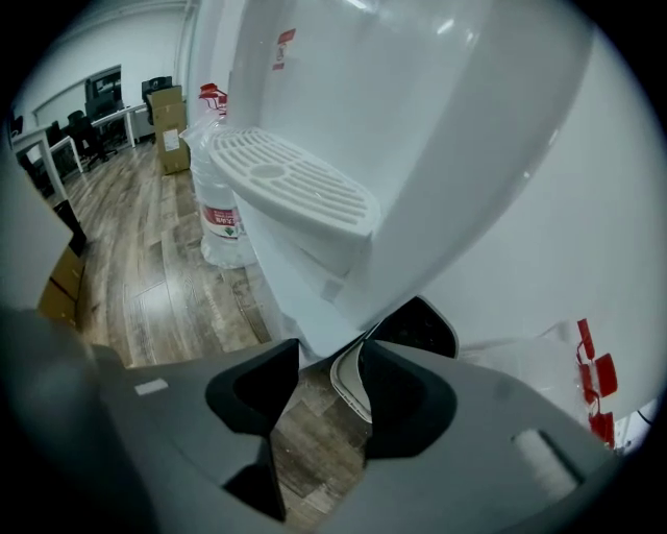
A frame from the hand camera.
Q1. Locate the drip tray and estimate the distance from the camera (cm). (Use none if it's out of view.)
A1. 297,187, 7.1cm

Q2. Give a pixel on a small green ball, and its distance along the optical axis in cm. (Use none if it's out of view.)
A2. none

